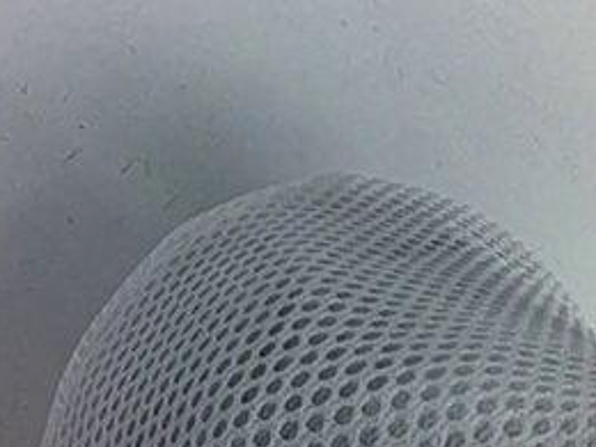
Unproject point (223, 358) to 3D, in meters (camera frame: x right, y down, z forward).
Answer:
(-0.012, 0.022, 0.127)

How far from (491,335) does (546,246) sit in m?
0.183

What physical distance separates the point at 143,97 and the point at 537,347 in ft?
0.575

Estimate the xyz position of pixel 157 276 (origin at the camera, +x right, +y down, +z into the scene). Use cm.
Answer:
(-2.8, 1.0, 15.4)

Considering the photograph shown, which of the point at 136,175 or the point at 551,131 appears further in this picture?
the point at 551,131

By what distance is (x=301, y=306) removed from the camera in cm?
12.9

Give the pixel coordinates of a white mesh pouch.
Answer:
(331, 429)

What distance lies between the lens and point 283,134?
0.271 m

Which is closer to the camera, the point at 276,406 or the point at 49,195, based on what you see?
the point at 276,406

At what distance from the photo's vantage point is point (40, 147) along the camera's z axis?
24.1 cm

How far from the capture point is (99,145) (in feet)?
0.811

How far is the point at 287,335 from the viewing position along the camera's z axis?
4.90 inches

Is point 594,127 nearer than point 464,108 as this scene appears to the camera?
No

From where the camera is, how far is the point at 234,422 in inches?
4.64

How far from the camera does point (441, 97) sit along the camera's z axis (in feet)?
0.988

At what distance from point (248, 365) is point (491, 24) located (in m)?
0.247

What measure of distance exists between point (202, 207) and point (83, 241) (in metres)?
0.040

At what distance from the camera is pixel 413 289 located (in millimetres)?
134
